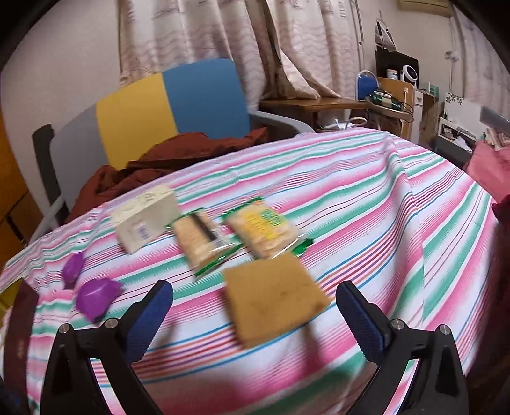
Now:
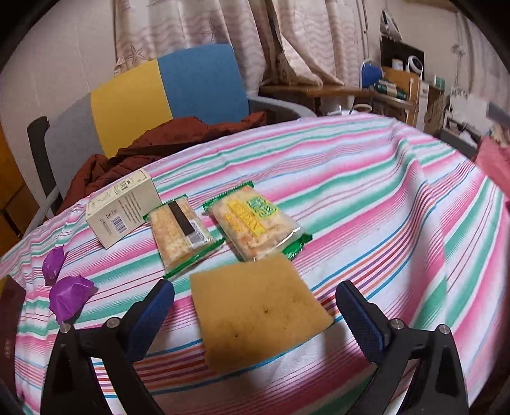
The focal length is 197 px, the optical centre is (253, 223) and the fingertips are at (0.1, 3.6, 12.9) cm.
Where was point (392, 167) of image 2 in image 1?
[382, 180]
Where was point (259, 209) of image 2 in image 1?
[269, 220]
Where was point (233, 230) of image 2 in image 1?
[249, 237]
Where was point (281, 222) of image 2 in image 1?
[288, 230]
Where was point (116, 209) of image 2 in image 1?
[141, 219]
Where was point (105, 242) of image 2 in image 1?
[130, 247]
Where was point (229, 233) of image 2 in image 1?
[246, 239]
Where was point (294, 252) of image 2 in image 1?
[300, 253]
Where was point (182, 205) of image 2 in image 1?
[202, 216]
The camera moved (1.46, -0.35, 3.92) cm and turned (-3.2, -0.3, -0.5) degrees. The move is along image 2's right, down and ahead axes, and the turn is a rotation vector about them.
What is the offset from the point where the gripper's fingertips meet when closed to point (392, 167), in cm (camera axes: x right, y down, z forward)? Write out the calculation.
Same point in image 1: (382, 180)
Lens distortion: too large to triangulate
Estimated depth ~ 23.1 cm
Right of the camera ~ 20.6 cm
Down from the camera ~ -8.4 cm
From the fingertips = (right, down, depth) - fingertips = (20.6, -8.4, 23.1) - (0.1, 3.6, 12.9) = (20.5, -12.0, 10.2) cm
Between the fingers? no
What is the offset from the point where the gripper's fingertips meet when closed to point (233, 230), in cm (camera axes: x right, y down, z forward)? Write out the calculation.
Same point in image 1: (249, 237)
Lens distortion: small
With the camera's turn undone = (249, 237) rotated by (3.2, 0.3, 0.5) degrees = (250, 226)
Parallax in x = 250 - 233 = 17 px
Pixels from centre = 250 - 253 = -3 px
Depth = (focal length * move right - pixels from centre * move ahead) / parallax = (197 * 1.46 - (-3) * 3.92) / 17 = (287.62 - (-11.76)) / 17 = 299.38 / 17 = 17.6 cm
Right of the camera = (x - centre x) * depth / focal length = (233 - 253) * 17.6 / 197 = -1.8 cm
Down from the camera = (y - centre y) * depth / focal length = (230 - 223) * 17.6 / 197 = 0.6 cm
From the fingertips = (right, down, depth) - fingertips = (-1.8, 0.6, 17.6) - (0.1, 3.6, 12.9) = (-1.9, -3.0, 4.7) cm
Between the fingers? no
